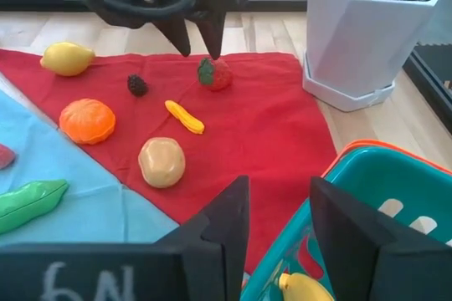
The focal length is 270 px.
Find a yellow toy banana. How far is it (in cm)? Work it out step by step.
Position in the image: (302, 288)
Endpoints: (279, 286), (322, 286)
Apparent span = 322 - 279 = 43 px
True span ≈ 3.3 cm
Distance from the camera = focal length × true span / apparent span = 270 × 3.3 / 43 = 20.7 cm
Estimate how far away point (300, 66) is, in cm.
40.0
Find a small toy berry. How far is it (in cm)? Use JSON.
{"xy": [138, 89], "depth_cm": 34.2}
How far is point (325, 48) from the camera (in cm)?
30.8
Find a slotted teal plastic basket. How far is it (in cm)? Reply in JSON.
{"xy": [391, 181], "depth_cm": 21.1}
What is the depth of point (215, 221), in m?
0.070
